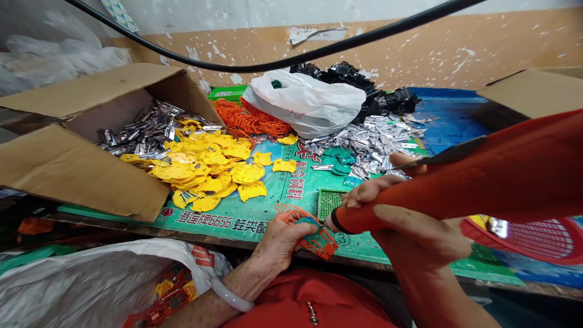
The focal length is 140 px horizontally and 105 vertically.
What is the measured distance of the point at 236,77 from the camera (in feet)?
2.424

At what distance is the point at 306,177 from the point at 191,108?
471 millimetres

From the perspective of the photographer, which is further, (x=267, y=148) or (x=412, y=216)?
(x=267, y=148)

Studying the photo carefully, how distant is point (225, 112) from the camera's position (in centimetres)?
49.6

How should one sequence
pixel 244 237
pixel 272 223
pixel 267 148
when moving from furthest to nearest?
pixel 267 148 > pixel 244 237 > pixel 272 223

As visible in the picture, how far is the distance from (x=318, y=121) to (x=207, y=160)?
13.27 inches

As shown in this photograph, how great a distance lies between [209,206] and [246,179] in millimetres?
118

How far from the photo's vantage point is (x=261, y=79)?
0.399 m

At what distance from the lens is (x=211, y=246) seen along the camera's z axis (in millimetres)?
380

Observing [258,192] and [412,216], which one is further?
[258,192]

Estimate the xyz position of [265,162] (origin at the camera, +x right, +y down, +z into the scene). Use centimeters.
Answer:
(-5.9, -1.4, 43.8)

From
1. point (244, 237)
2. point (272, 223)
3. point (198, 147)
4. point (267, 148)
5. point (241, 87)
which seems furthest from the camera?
point (241, 87)

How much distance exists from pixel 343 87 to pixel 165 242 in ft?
2.021

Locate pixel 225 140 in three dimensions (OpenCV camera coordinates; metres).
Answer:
(-0.185, -0.105, 0.450)

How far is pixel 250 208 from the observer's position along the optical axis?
33.5 cm

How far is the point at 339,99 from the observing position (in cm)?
37.0

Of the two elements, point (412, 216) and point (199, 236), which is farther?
point (199, 236)

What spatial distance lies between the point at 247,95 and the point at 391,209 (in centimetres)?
56.7

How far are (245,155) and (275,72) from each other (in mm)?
317

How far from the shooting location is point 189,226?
1.023 feet

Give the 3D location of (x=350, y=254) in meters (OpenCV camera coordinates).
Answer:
(0.118, 0.209, 0.258)

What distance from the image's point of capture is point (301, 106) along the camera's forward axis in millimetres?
385

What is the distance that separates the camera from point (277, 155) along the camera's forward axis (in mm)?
464
